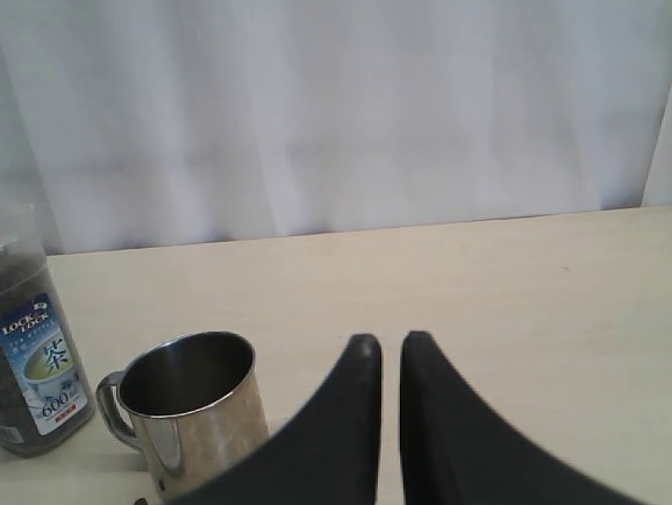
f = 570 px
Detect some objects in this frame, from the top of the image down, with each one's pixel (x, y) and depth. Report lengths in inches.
1. plastic tea bottle: [44, 392], 15.8 in
2. stainless steel mug: [191, 405], 15.8 in

